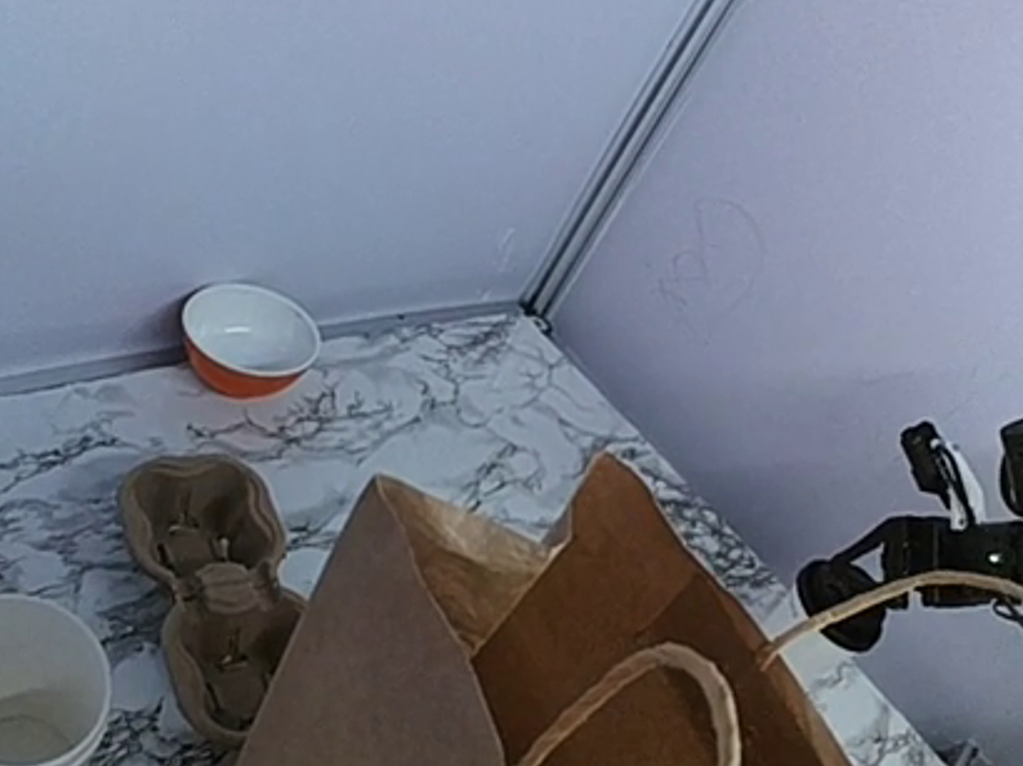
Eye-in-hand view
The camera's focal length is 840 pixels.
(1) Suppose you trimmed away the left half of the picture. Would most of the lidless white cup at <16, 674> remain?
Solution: No
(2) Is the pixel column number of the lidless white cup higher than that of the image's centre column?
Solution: No
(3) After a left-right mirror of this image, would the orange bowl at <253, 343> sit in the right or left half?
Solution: Right
